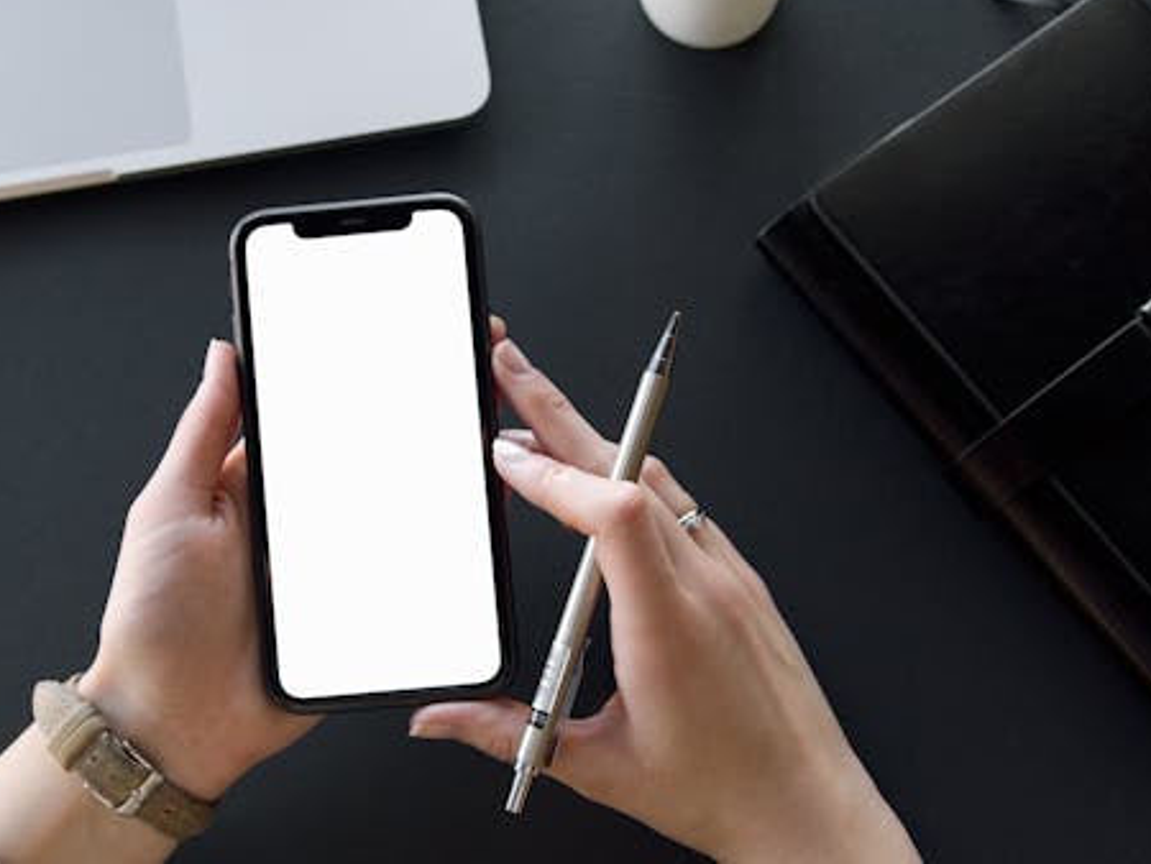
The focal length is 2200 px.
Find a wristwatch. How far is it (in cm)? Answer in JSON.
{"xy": [113, 763], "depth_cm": 63.1}
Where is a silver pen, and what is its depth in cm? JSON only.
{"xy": [587, 584], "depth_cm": 62.2}
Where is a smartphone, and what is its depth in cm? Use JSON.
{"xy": [369, 451], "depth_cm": 64.6}
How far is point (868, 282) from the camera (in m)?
0.663
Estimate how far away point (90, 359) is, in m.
0.697
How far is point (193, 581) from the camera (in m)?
0.636
